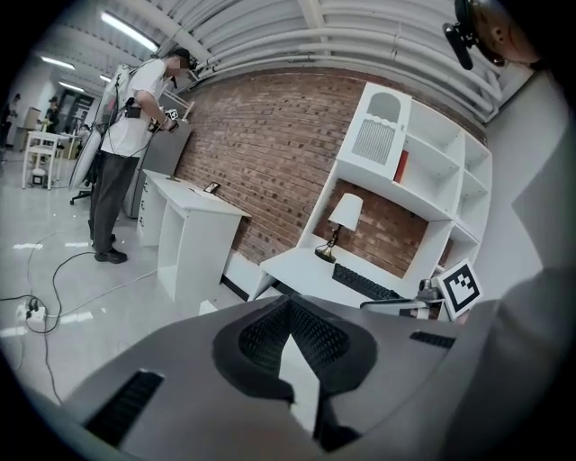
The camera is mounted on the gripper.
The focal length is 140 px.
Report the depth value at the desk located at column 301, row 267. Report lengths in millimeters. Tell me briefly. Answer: It's roughly 484 mm from the lens.
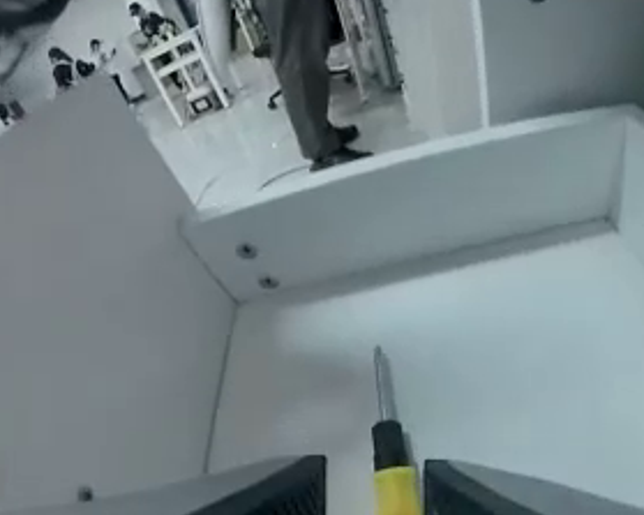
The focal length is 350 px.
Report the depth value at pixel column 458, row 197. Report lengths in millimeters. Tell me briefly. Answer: It's roughly 202 mm from the lens.
